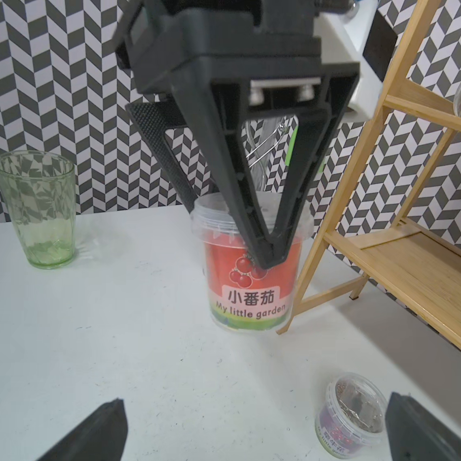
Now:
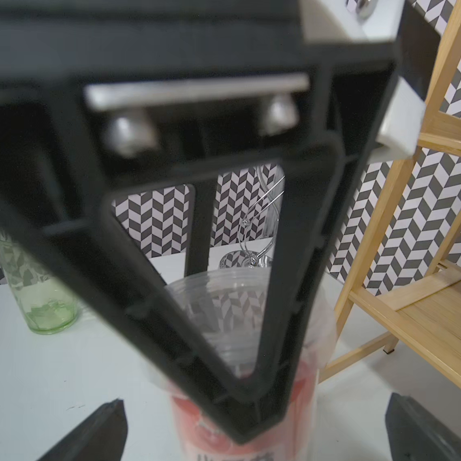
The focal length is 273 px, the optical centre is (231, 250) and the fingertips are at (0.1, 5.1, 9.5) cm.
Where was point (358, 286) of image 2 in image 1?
[331, 229]
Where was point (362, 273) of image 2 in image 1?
[336, 218]
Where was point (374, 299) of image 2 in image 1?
[344, 239]
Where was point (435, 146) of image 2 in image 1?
[399, 108]
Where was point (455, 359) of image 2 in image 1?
[399, 281]
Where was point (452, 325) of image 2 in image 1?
[402, 262]
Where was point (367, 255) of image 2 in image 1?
[341, 202]
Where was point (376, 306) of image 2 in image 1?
[346, 245]
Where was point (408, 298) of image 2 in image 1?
[371, 241]
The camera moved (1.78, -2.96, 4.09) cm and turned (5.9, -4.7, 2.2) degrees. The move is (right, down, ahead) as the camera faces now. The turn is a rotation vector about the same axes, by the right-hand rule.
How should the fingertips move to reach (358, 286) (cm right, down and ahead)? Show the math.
Same point in image 1: (331, 229)
Lens distortion: small, but non-square pixels can throw off triangulation
Depth ≈ 26.3 cm
Right of the camera ≈ 12.2 cm
Down from the camera ≈ 3.2 cm
From the fingertips = (right, down, depth) - fingertips = (12.2, 3.2, 26.3) - (0.1, 5.1, 9.5) = (12.1, -1.9, 16.8) cm
Would closing now pinch that exact spot? no
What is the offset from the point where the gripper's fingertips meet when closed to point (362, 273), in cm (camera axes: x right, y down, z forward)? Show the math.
Same point in image 1: (336, 218)
Lens distortion: small, but non-square pixels can throw off triangulation
Depth ≈ 26.2 cm
Right of the camera ≈ 12.6 cm
Down from the camera ≈ 2.0 cm
From the fingertips = (right, down, depth) - fingertips = (12.6, 2.0, 26.2) - (0.1, 5.1, 9.5) = (12.5, -3.1, 16.7) cm
Would closing now pinch that exact spot? no
